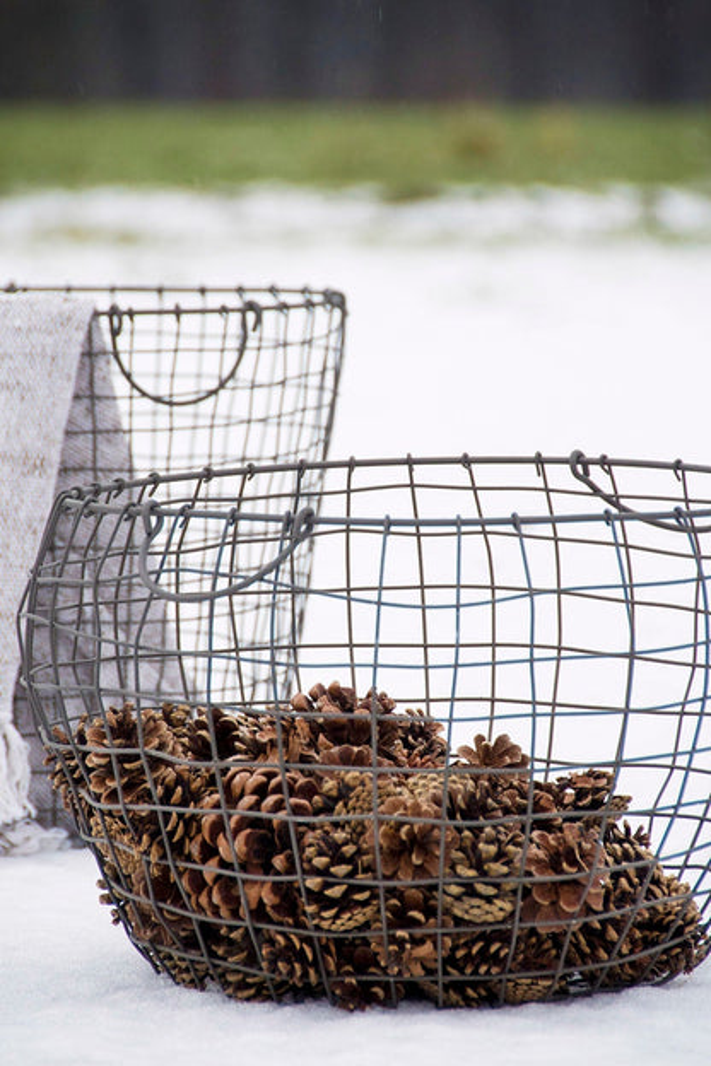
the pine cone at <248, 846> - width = 1.9 in.
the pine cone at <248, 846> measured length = 2.9 in.
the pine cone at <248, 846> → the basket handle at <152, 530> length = 6.2 in.
